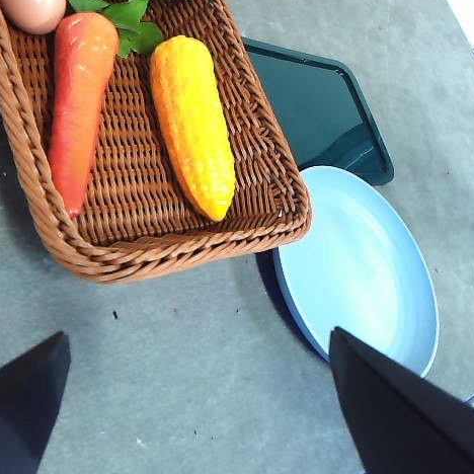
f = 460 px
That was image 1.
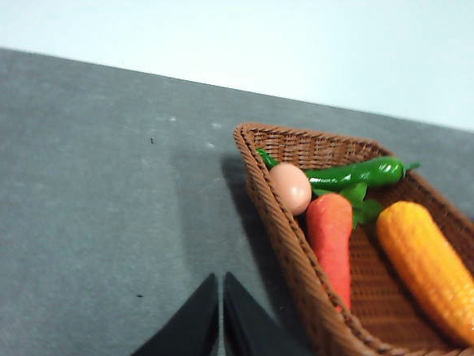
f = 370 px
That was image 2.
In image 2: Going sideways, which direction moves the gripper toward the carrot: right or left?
Right.
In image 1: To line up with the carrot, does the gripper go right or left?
Left.
